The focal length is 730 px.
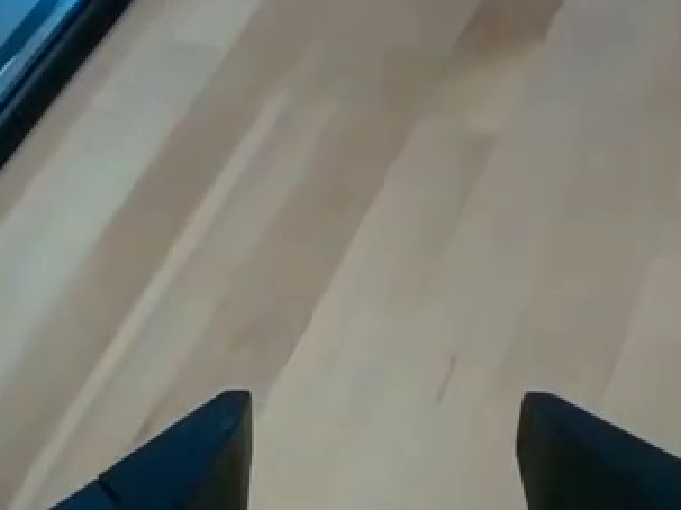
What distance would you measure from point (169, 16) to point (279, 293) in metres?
0.248

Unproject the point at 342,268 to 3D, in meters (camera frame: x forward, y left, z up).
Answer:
(0.376, -0.001, -0.008)

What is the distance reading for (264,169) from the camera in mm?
422

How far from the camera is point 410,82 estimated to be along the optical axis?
17.23 inches

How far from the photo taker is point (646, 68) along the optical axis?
0.409 m

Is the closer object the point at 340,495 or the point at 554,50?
the point at 340,495

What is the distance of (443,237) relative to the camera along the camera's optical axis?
1.230ft

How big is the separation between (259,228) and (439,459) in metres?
0.161

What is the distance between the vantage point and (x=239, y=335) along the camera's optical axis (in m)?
0.366

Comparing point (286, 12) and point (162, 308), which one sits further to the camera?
point (286, 12)

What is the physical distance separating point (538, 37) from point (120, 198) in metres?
0.263

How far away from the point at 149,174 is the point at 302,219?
10.7 centimetres

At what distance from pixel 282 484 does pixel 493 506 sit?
93 mm

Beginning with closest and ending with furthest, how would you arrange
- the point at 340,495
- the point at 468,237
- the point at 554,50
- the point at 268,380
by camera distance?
the point at 340,495
the point at 268,380
the point at 468,237
the point at 554,50

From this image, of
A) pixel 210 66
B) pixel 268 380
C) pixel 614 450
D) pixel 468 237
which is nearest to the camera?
pixel 614 450

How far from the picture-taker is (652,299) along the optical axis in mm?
335

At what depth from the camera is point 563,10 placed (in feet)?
1.460

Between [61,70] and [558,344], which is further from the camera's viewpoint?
[61,70]

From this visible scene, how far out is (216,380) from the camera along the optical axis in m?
0.355

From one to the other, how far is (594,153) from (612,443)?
324 millimetres

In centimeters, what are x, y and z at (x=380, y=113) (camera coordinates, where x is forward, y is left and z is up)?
(42.9, -2.3, 8.1)

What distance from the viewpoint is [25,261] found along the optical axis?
42.0 centimetres

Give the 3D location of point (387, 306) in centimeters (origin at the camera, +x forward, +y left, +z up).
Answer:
(35.9, -2.3, -2.6)
